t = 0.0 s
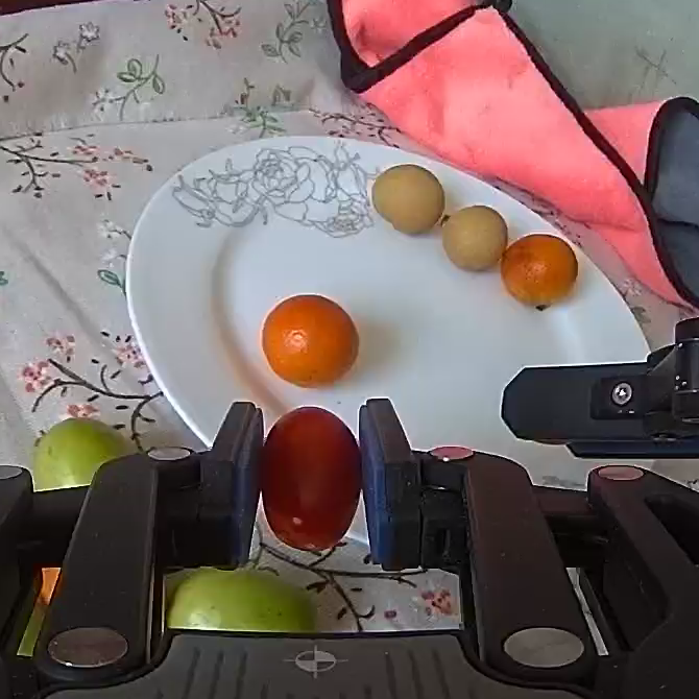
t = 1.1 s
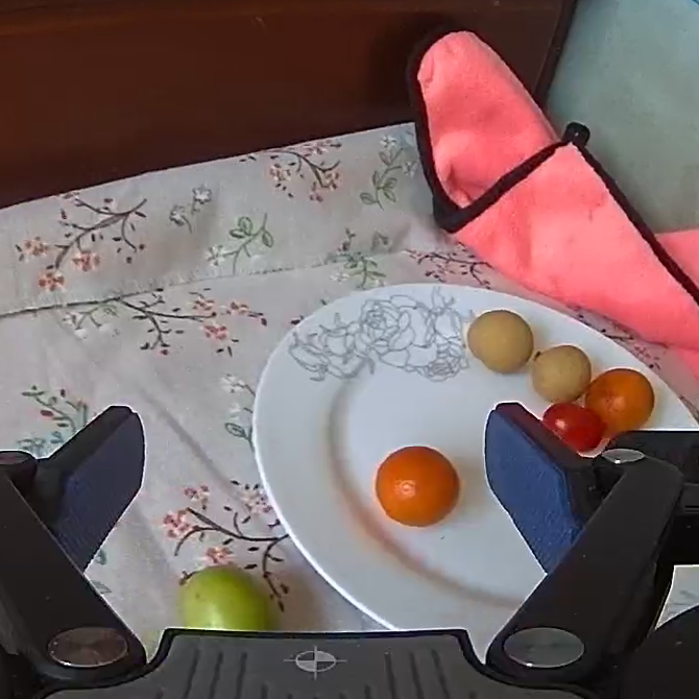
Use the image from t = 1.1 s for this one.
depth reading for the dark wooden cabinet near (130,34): 13.0 inches
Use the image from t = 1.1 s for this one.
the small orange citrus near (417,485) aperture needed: 1.2 inches
